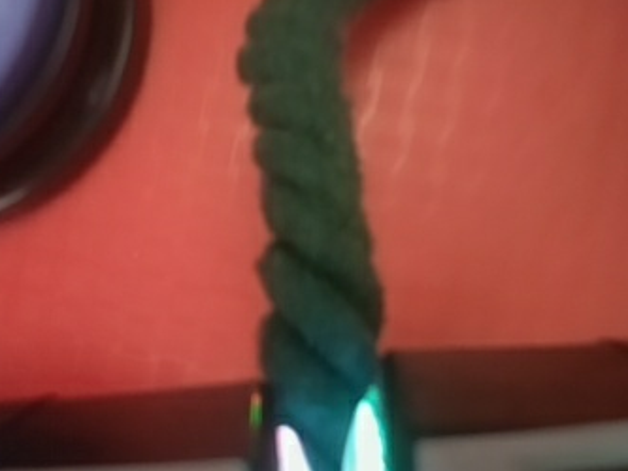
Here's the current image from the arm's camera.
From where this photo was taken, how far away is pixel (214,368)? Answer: 13.0 cm
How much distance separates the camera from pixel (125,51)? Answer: 12.1 cm
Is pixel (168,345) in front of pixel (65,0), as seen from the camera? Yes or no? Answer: No
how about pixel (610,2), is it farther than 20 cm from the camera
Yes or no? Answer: No
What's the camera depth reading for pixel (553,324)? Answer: 12.9 cm
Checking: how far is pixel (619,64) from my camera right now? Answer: 12.8 cm
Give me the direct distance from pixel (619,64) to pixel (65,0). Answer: 11.1 cm
